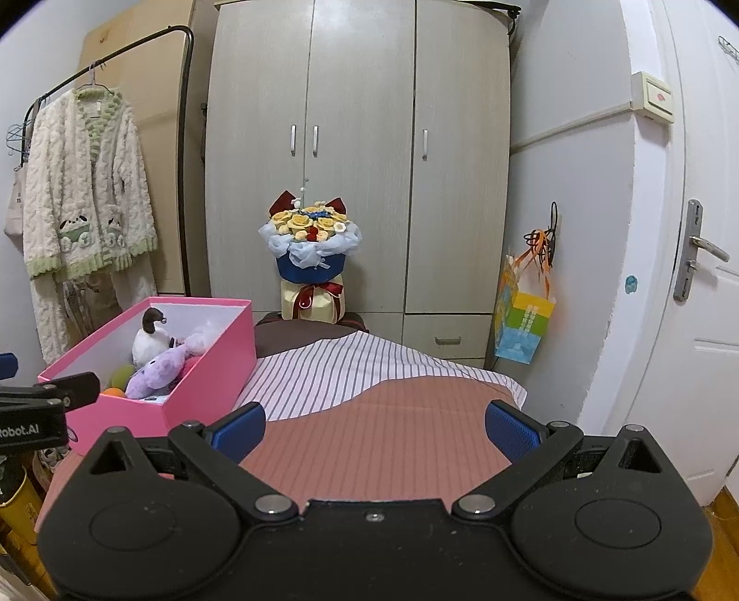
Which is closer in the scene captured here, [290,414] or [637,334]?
[290,414]

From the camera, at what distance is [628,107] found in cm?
41.5

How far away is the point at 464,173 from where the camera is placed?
1051 millimetres

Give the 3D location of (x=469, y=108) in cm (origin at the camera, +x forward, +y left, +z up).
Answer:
(96.1, -32.3, 74.0)

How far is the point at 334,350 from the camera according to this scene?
1.945 ft

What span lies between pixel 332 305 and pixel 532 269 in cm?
56.6

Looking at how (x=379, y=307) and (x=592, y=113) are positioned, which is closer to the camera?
(x=592, y=113)

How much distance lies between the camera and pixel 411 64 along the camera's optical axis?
0.89 meters

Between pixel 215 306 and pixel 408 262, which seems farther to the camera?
pixel 408 262

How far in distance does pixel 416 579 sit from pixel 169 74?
5.152ft

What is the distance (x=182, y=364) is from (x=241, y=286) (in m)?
0.80

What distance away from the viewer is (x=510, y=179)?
1129mm

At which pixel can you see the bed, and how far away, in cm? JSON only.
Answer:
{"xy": [392, 444], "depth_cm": 39.6}

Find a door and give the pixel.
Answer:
(702, 300)

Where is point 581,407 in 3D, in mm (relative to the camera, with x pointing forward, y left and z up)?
(646, -458, -174)

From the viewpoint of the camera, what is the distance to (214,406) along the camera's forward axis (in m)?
0.37

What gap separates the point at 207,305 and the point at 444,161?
35.06 inches

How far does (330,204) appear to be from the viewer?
0.96 meters

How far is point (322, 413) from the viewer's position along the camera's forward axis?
17.52 inches
